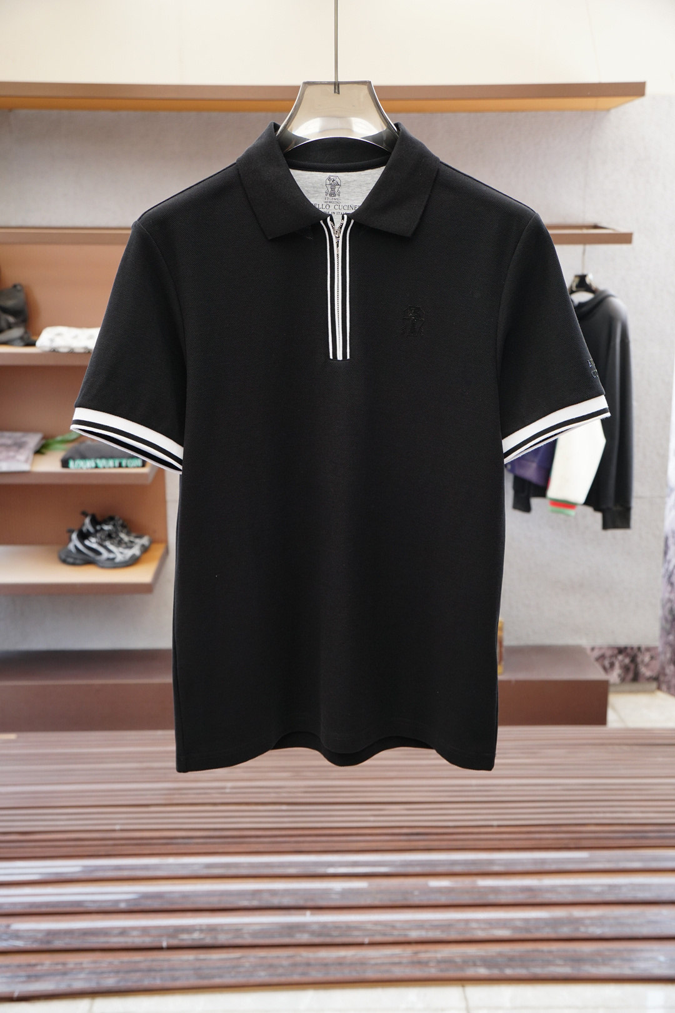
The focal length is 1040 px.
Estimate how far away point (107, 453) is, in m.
3.247
